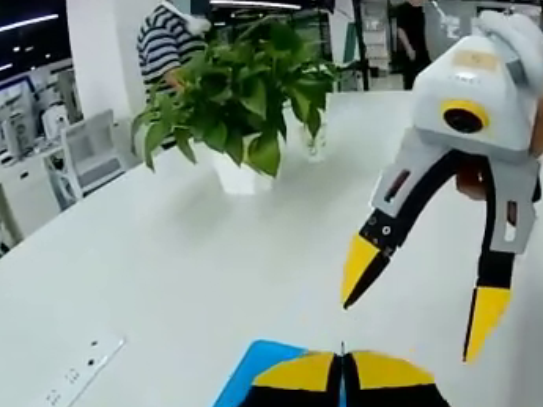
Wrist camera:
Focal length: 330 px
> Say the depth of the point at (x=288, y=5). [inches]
197.5 inches
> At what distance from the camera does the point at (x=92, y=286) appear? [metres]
0.489 metres
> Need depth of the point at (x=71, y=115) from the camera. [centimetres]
441.0 centimetres
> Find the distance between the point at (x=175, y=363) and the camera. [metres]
0.328 metres
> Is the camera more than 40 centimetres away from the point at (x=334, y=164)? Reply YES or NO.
YES
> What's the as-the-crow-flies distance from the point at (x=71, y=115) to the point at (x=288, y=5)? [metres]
3.992 metres
